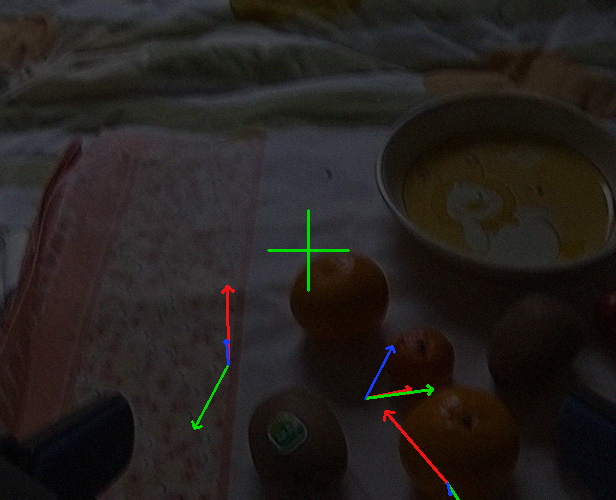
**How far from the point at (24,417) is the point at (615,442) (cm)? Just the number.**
37.3

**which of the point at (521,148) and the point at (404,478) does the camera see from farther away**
point at (521,148)

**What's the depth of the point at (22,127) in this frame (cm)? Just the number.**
97.8

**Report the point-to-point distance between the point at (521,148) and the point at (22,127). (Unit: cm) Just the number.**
79.2

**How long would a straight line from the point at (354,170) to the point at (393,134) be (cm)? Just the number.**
4.7

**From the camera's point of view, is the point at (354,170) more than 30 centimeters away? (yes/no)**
Yes.

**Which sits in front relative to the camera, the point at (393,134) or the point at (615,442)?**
point at (615,442)

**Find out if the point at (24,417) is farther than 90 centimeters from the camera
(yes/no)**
No.

